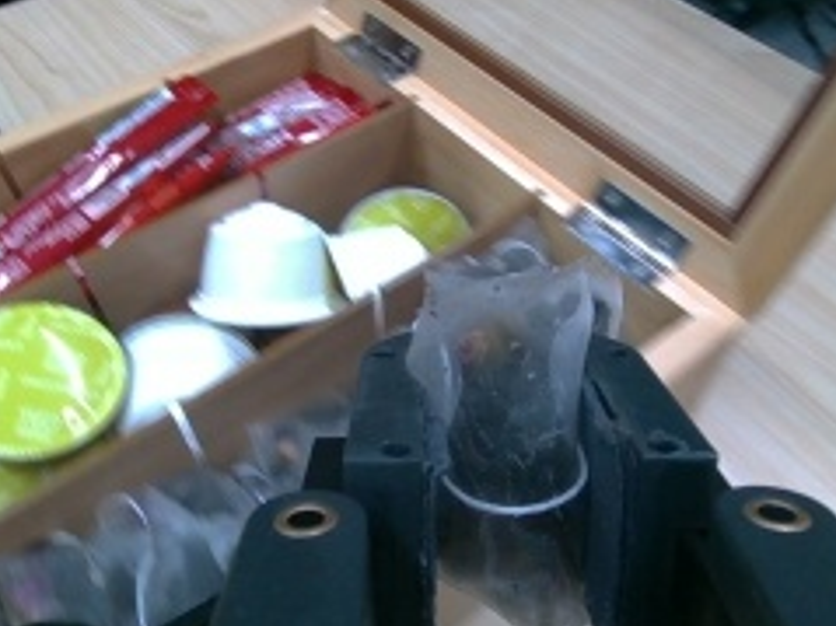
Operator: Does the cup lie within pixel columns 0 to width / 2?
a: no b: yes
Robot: b
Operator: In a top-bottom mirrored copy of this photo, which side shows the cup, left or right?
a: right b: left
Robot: b
